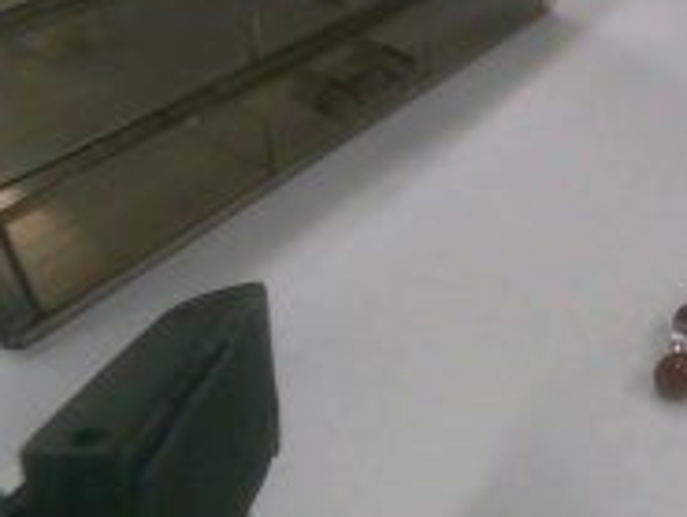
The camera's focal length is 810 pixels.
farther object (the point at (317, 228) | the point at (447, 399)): The point at (317, 228)
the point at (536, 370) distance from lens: 17.9 cm
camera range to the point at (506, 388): 17.6 cm
